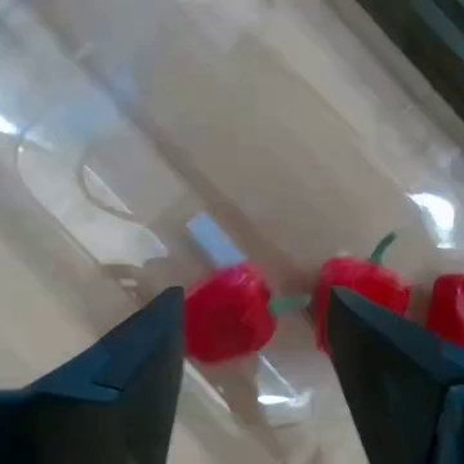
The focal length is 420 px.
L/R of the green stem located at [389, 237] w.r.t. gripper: Right
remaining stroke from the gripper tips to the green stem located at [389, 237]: 0.050 m
